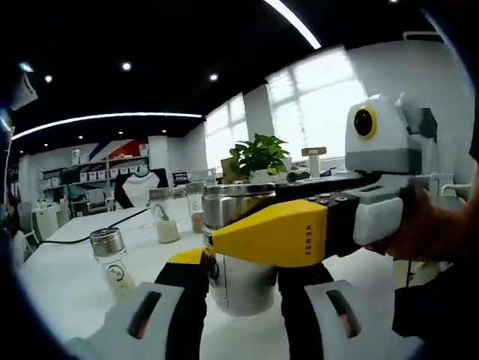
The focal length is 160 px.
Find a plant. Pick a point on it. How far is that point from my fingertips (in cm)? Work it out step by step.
Where the fingertips would meet: pixel (241, 239), depth ≈ 12.4 cm
Plant: pixel (257, 153), depth ≈ 97.0 cm
Ahead = object depth - fingertip depth = 97.0 - 12.4 = 84.6 cm
Right of the fingertips ≈ 8.6 cm
Down from the fingertips ≈ -20.9 cm
Distance = √(ahead² + right² + down²) = √(84.6² + 8.6² + (-20.9)²) = 87.6 cm
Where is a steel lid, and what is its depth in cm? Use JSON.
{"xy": [238, 201], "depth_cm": 7.4}
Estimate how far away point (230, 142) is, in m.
3.699
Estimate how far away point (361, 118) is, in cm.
9.5
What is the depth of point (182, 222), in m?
0.469
